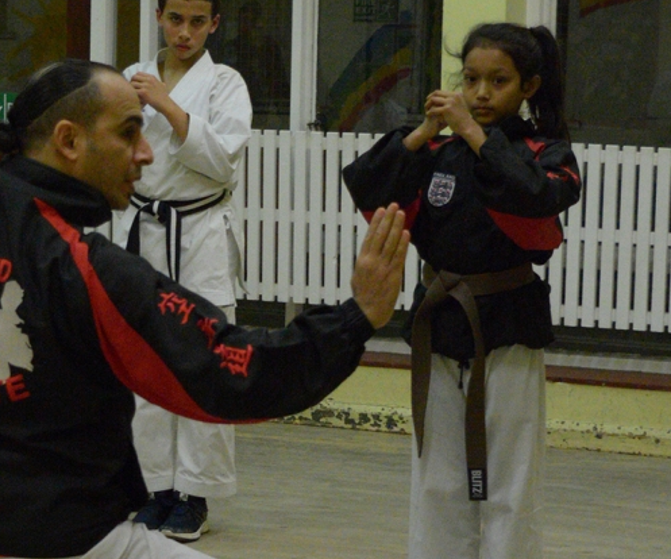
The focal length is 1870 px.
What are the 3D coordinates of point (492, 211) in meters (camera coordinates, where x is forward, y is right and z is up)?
(4.37, 0.36, 0.16)

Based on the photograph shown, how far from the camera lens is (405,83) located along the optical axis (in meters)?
8.65

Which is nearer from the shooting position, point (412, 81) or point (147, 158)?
point (147, 158)

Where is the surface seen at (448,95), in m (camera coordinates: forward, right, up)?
(4.34, 0.26, 0.42)

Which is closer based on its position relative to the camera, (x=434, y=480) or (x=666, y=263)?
(x=434, y=480)

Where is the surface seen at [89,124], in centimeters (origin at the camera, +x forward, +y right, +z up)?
(315, -41, 26)

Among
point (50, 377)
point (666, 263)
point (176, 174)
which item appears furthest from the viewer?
point (666, 263)

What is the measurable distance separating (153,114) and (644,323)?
2859mm

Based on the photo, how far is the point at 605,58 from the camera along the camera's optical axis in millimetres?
8428

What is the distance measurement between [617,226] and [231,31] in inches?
83.0

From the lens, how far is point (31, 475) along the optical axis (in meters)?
3.03

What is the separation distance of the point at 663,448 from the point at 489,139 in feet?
12.7

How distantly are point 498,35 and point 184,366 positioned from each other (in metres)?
1.80

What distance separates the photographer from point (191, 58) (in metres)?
6.17

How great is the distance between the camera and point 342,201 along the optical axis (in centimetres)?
840

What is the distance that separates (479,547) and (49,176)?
1876 mm

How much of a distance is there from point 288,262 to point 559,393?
1.36 meters

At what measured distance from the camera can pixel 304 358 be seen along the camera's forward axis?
2.91m

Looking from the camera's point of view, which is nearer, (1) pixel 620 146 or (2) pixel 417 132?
(2) pixel 417 132

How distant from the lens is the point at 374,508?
6688 mm

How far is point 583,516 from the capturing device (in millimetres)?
6650

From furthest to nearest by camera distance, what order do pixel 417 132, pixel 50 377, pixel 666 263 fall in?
1. pixel 666 263
2. pixel 417 132
3. pixel 50 377

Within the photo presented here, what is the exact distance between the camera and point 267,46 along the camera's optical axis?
885 cm
